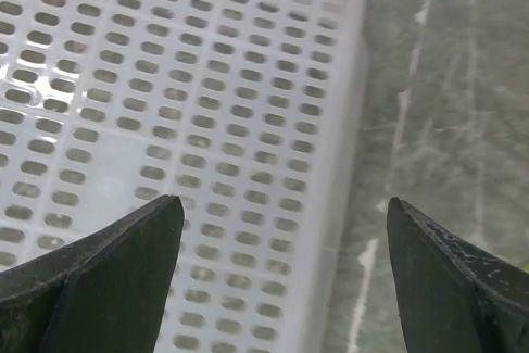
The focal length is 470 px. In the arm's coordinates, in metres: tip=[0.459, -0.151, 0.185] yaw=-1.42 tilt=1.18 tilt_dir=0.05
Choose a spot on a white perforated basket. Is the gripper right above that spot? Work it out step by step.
White perforated basket: at (133, 66)
Spot straight below the gripper: (252, 230)
Offset right in the image ≈ -0.060 m
Offset up in the image ≈ 0.073 m
Image right, in the arm's axes = (cos(yaw), sin(yaw)) = (cos(-1.42), sin(-1.42)) = (0.150, -0.989)
Image up, in the arm's axes = (-sin(yaw), cos(yaw)) = (0.989, 0.150)
Move = offset right × image right + offset up × image up = -0.060 × (0.150, -0.989) + 0.073 × (0.989, 0.150) = (0.063, 0.070) m
Target = tip + move = (0.459, -0.151) + (0.063, 0.070) = (0.522, -0.081) m
Distance to move = √(0.063² + 0.070²) = 0.094 m
Lined up (within 0.02 m)? 0.094 ≥ 0.02, so no
